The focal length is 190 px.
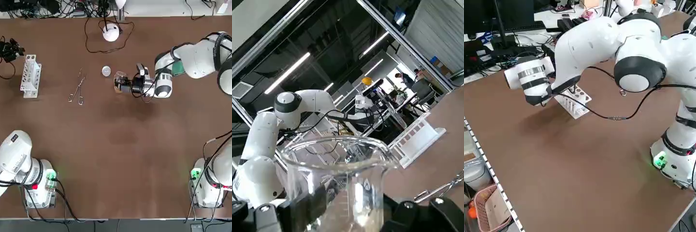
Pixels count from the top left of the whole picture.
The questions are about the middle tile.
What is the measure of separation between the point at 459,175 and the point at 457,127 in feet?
0.93

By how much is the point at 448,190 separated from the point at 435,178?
81 mm

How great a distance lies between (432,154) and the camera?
61.5 cm

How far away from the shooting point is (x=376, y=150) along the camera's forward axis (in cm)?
14.0

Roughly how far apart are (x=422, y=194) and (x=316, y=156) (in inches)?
16.32

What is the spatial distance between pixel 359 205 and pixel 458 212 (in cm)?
5.3

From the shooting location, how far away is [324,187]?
0.11 metres

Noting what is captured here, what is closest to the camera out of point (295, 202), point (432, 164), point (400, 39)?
point (295, 202)

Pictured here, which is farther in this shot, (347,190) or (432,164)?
(432,164)

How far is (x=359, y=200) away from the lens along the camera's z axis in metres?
0.11

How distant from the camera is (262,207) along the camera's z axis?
3.93 inches

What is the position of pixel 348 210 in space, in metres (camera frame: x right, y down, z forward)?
(0.000, 0.056, 0.110)

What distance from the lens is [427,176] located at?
1.708 ft

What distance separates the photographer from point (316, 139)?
150 millimetres

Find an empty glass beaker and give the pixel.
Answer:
(336,164)

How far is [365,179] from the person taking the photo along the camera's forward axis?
0.367ft

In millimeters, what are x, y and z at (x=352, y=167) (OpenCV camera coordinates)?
(2, 30, 108)

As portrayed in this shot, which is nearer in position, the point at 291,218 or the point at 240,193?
the point at 291,218
